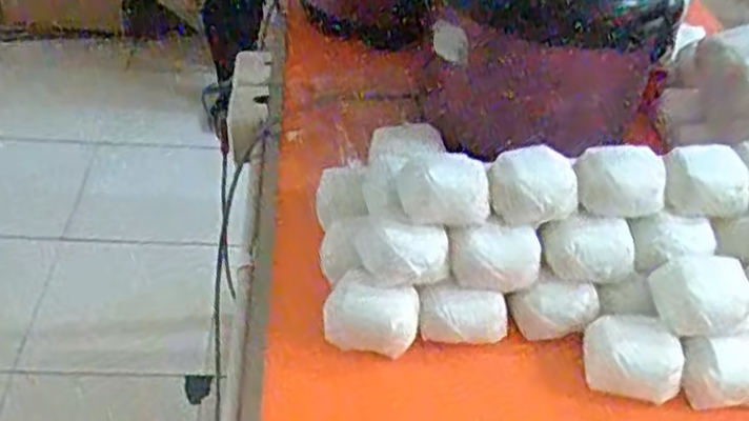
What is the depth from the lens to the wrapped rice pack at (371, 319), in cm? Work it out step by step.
Opposite edges: (322, 313), (418, 313)
Physical size across the line of sight ≈ 8.9 cm
Apparent size = 418 − 322 = 96 px
Focal length ≈ 790 px
Distance from the camera = focal length × physical size ÷ apparent size = 790 × 8.9 ÷ 96 = 73.2 cm
